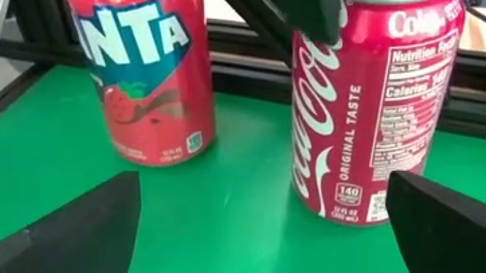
Which of the Coke can located at (x=376, y=94) or the Fanta can located at (x=141, y=41) would a wiper moving upward from the image's bottom border reach sooner?
A) the Fanta can
B) the Coke can
B
Of the Fanta can located at (x=141, y=41) and the Coke can located at (x=376, y=94), how many sit further right in the photo than the Coke can located at (x=376, y=94): none or one?
A) none
B) one
A
Which way should the camera pan to bring the Fanta can located at (x=141, y=41) to the middle of the frame: right or left?
A) right
B) left
B
If you counted objects on each side of the photo's vertical midline, which side's count, left or right, would leave out the Coke can located at (x=376, y=94)?
A) left
B) right
A
